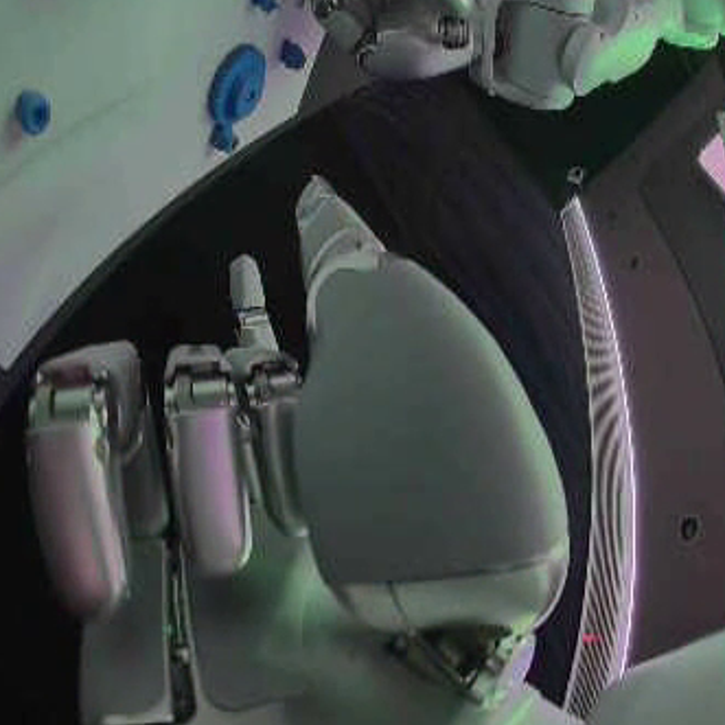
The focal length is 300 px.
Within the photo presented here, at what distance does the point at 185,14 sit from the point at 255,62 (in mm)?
83

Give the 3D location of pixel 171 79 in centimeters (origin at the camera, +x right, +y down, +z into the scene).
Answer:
(-11.9, -14.2, 12.4)

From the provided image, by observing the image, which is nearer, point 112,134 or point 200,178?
point 112,134

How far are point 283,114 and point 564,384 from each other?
1.534 metres

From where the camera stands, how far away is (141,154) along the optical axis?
5.62 inches

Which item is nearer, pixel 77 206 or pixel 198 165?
pixel 77 206

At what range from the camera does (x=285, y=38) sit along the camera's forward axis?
196 mm

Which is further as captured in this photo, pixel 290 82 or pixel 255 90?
pixel 290 82

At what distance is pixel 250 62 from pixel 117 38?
0.398ft

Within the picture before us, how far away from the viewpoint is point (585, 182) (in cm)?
197.1

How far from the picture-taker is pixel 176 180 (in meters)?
0.201

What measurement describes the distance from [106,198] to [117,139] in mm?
38

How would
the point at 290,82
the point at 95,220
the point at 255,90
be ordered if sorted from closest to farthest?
the point at 95,220
the point at 255,90
the point at 290,82

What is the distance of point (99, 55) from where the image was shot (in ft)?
0.219

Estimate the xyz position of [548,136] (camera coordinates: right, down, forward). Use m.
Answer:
(1.660, -1.481, 1.960)

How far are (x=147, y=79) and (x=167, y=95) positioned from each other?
0.025 m

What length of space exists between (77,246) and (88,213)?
0.022 meters

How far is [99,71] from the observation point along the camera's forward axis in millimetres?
73

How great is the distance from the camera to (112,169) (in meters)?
0.126

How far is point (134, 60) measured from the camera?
3.46 inches

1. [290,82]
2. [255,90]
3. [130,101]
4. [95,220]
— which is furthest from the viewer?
[290,82]

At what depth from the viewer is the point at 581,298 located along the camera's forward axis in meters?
1.632

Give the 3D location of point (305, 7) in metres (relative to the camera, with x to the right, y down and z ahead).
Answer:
(-0.045, -0.258, 0.184)
